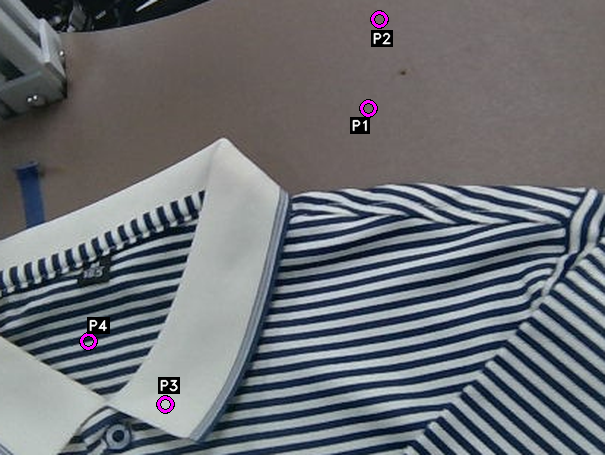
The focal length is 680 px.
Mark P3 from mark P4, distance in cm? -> Approx. 5.2 centimeters
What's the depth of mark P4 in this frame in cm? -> Approx. 29.5 centimeters
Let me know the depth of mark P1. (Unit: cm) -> Approx. 30.5 centimeters
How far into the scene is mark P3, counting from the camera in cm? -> Approx. 26.7 centimeters
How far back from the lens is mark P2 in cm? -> Approx. 32.0 centimeters
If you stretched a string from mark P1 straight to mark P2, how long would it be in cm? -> Approx. 4.6 centimeters
